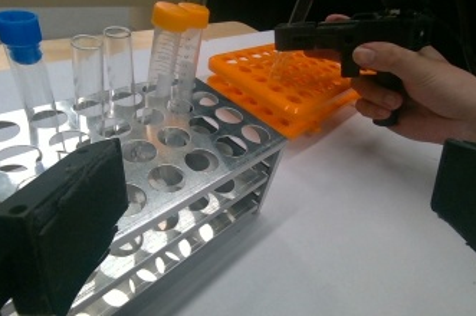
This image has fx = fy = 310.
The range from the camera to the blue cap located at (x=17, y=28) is 5.0 in.
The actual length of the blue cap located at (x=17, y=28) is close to 0.9 in.
